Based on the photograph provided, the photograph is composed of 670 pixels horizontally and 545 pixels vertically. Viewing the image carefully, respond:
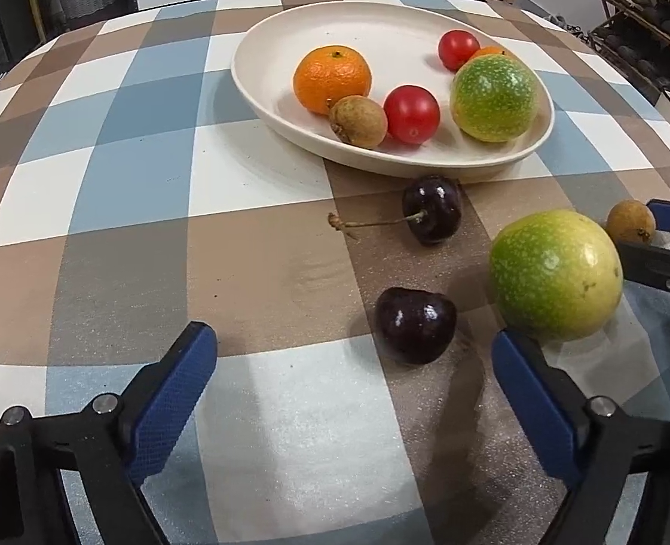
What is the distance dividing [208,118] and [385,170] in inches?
5.35

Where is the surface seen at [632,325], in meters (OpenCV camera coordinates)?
(0.178, 0.039, 0.167)

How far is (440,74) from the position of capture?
277 mm

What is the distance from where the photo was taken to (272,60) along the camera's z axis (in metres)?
0.258

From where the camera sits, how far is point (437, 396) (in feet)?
0.490

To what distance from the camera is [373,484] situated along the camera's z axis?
0.130m

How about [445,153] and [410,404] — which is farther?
[445,153]

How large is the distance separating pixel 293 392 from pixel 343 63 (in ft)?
0.612

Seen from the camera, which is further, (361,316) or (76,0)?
(76,0)

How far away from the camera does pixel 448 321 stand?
0.464 feet

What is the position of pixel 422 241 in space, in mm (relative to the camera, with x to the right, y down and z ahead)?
(45, -16, 185)

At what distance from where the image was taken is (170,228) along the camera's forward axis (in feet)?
0.601

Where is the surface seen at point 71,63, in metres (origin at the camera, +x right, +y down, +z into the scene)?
(-0.290, -0.210, 0.271)

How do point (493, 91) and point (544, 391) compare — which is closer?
point (544, 391)

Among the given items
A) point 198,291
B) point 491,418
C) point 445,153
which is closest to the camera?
point 491,418

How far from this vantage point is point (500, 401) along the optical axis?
5.82 inches

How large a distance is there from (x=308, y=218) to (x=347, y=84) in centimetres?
8.9

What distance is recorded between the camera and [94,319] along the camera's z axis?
152 millimetres

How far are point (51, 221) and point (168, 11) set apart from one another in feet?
1.087

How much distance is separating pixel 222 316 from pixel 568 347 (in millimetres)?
172

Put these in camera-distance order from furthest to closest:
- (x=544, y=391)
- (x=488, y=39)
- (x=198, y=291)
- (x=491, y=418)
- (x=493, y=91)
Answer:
(x=488, y=39), (x=493, y=91), (x=198, y=291), (x=491, y=418), (x=544, y=391)

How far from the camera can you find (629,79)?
1.211 meters

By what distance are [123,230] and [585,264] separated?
0.738ft
